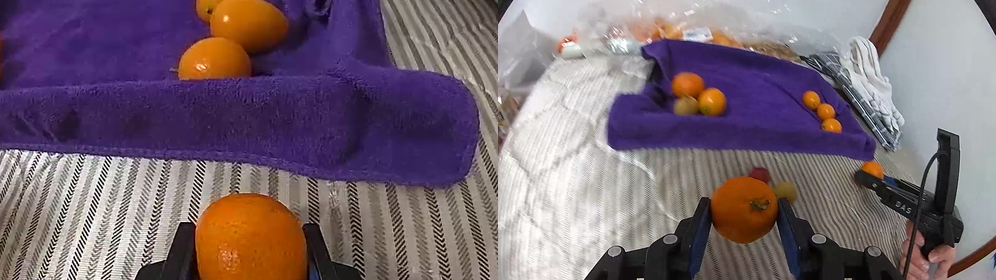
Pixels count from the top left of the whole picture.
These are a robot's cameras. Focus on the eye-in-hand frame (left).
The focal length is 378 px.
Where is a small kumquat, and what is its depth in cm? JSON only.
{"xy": [251, 260], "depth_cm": 9.2}
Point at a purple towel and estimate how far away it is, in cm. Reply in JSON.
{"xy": [144, 17], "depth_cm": 24.9}
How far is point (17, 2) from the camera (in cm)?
30.9
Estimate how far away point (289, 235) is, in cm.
9.8
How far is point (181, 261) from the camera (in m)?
0.095
